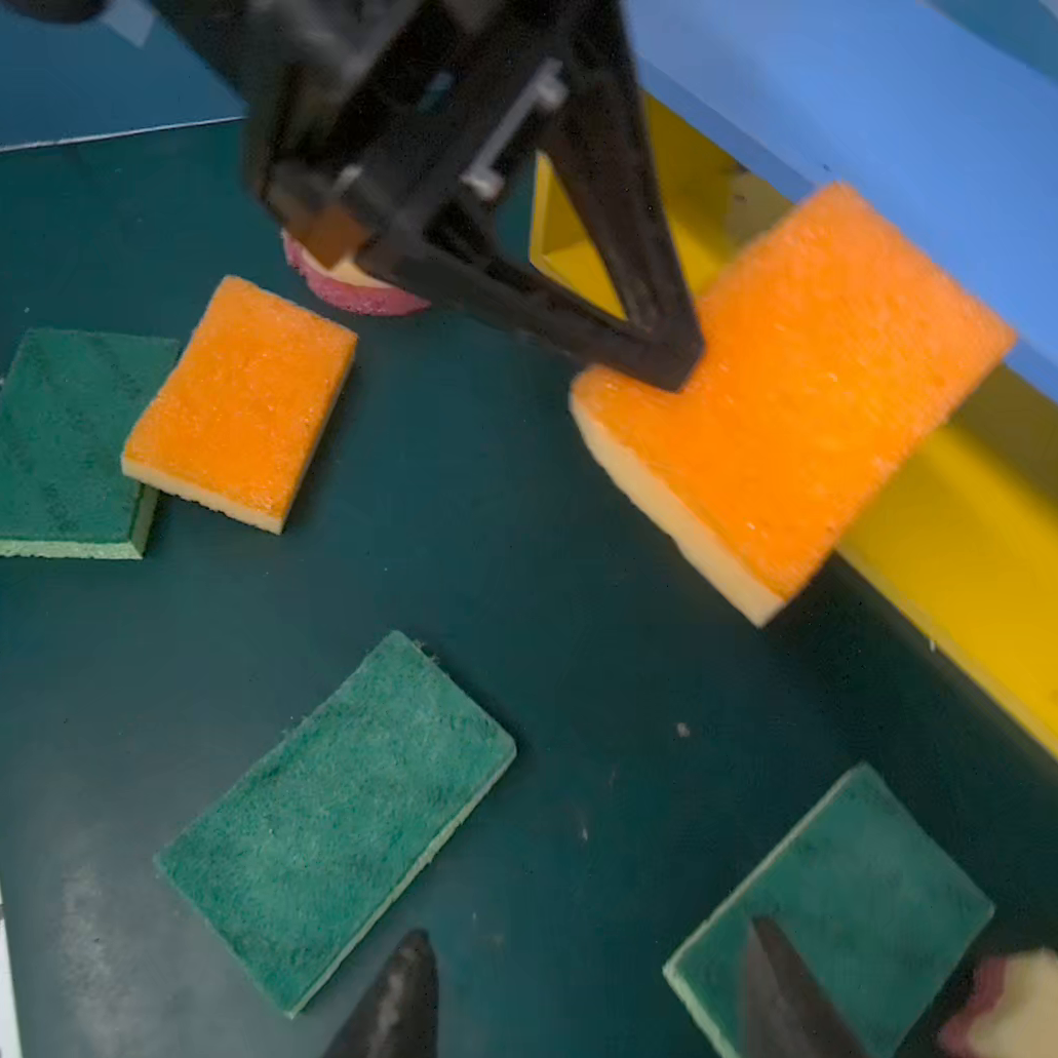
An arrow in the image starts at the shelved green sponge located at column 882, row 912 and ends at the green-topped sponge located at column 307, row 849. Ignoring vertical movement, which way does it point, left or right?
left
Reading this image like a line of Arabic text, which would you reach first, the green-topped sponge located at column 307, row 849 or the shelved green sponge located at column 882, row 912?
the shelved green sponge
